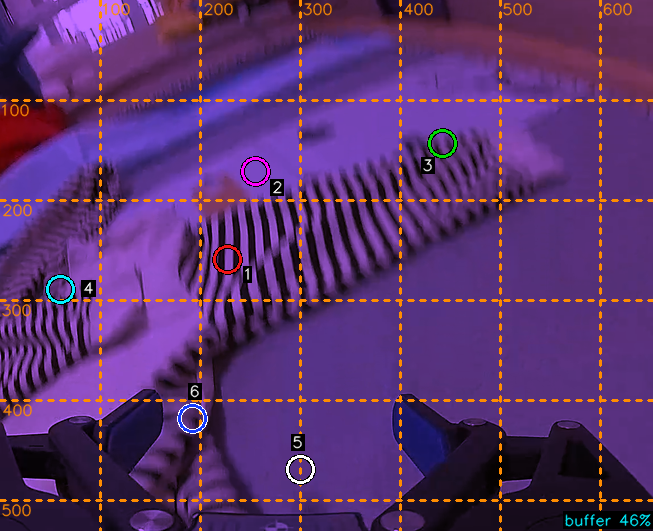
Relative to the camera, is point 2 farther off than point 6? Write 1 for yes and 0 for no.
1

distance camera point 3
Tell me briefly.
Looks like 447 mm.

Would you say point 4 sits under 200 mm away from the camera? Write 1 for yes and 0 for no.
0

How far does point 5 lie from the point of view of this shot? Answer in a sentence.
Its depth is about 225 mm.

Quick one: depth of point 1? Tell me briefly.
401 mm, roughly.

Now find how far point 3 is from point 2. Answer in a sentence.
My estimate is 252 mm.

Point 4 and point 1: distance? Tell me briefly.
Close to 231 mm.

